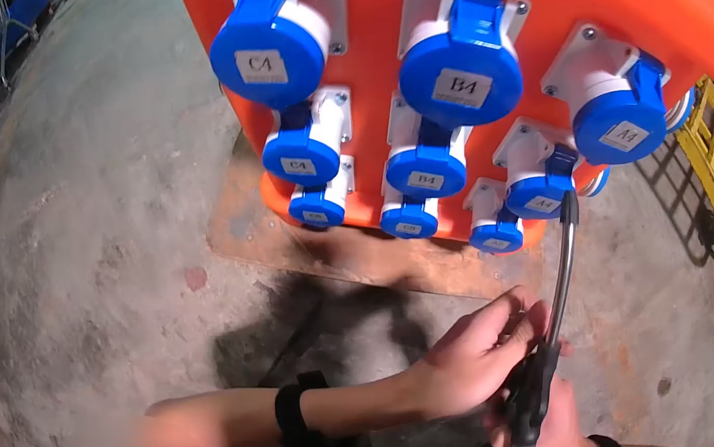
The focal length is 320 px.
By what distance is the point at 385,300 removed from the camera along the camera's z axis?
60.4 cm

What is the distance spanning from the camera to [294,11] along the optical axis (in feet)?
0.447

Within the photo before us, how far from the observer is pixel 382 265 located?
0.499 meters

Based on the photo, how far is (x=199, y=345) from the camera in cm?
56.3

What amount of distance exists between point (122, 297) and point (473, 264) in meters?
0.761

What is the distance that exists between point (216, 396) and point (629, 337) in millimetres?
872

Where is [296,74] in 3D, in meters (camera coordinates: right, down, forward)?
(-0.034, -0.081, 0.160)

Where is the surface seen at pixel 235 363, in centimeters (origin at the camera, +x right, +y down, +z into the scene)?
(-23.9, 27.0, 55.1)

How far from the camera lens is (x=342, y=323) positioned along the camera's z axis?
0.593 m

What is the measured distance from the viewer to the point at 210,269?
622 mm

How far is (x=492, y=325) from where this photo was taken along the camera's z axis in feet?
0.646

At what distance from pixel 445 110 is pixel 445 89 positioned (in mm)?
18

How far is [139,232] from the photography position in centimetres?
64.9

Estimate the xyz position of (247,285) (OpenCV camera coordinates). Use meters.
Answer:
(-0.221, 0.123, 0.610)

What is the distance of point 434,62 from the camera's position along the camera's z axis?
0.447 feet
